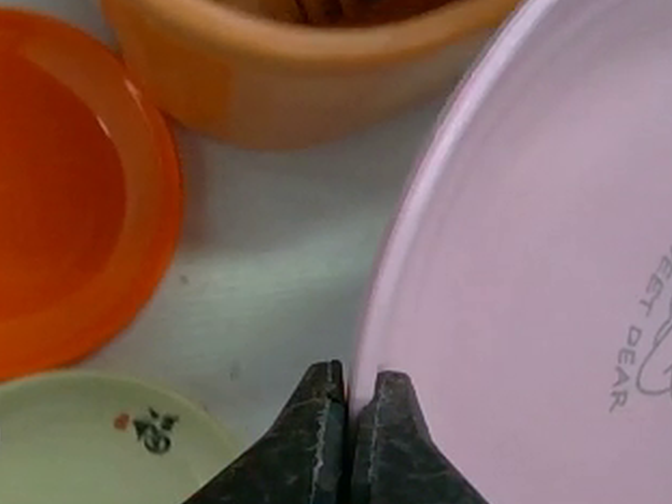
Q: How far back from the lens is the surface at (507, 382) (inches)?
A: 6.5 inches
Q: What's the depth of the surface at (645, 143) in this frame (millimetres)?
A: 164 millimetres
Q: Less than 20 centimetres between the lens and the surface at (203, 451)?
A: nope
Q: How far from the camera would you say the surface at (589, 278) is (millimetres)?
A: 169 millimetres
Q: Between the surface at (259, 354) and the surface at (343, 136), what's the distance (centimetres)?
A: 10.6 centimetres
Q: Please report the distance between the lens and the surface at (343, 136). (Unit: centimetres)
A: 39.0 centimetres
